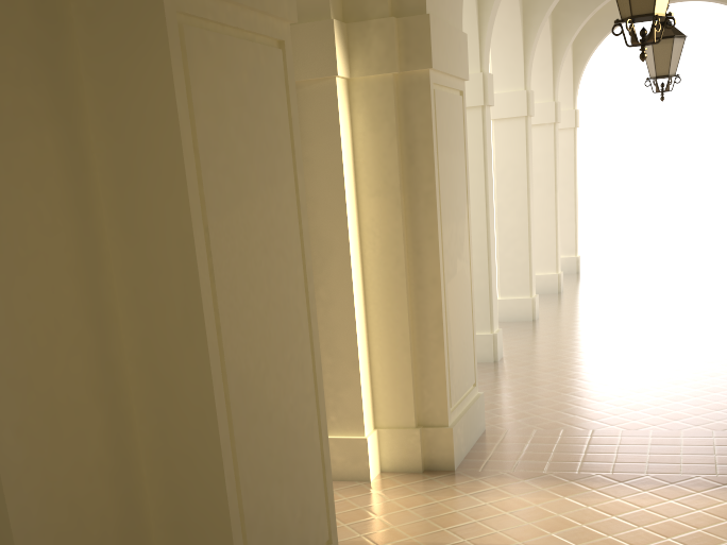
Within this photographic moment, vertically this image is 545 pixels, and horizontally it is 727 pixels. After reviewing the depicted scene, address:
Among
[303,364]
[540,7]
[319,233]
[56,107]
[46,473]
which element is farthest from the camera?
[540,7]

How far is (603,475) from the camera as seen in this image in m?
8.23

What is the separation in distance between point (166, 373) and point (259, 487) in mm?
816

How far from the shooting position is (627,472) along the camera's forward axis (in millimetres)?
8275

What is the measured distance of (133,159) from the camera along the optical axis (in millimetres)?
4353

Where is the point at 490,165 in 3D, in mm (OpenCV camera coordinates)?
(1799, -1476, 13829)

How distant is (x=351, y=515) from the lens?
7.68 meters

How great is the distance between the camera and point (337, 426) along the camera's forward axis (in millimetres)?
8661

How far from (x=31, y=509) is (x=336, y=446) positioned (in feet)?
16.7

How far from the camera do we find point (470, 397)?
966cm

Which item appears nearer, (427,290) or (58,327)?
(58,327)

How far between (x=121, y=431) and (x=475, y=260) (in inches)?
387

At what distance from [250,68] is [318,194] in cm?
349

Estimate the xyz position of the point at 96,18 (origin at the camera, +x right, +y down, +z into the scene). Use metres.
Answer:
(-1.16, -1.07, 4.33)

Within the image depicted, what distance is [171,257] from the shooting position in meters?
4.35

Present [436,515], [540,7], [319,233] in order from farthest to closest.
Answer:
[540,7], [319,233], [436,515]

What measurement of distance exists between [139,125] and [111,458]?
4.94ft

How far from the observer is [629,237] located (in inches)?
1375

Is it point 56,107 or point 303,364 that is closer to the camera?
point 56,107

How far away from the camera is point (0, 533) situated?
3.62m

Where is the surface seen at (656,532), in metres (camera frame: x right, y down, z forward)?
(2.21, 1.93, 6.79)

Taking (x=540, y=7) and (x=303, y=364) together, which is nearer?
(x=303, y=364)

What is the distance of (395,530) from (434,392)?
1.81 meters
